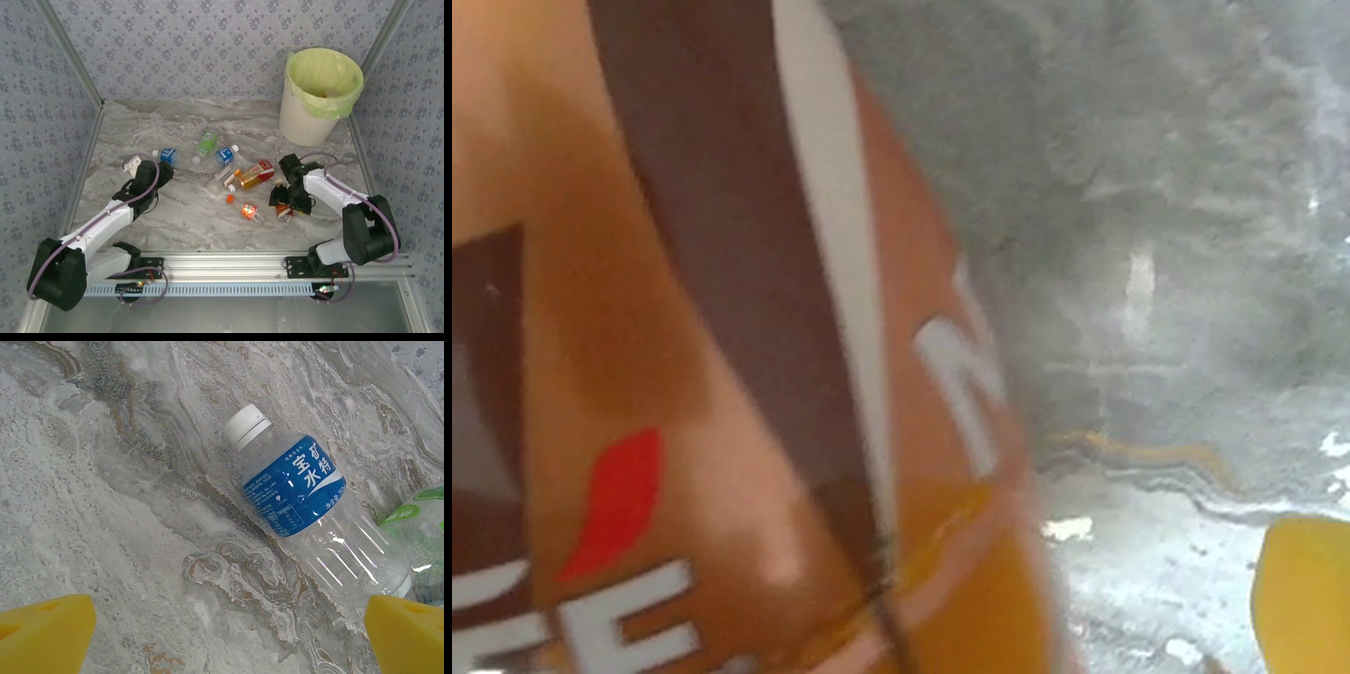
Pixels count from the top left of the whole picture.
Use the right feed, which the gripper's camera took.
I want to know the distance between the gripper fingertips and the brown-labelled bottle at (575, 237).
5.2 cm.

